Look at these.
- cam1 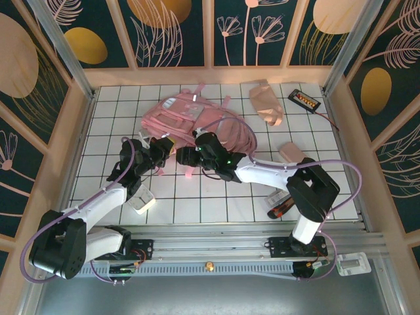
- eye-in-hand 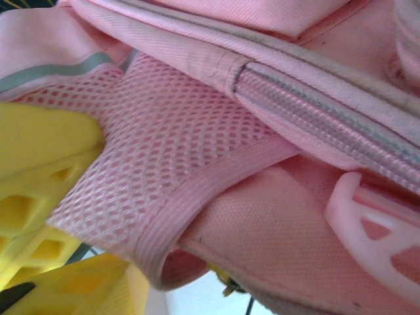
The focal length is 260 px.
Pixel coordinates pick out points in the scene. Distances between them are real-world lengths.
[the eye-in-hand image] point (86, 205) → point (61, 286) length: 2.1 cm.
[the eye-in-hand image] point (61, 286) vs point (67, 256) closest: Point (61, 286).
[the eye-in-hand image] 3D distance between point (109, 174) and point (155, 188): 1.4 cm.
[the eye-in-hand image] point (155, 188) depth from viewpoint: 7.3 cm.
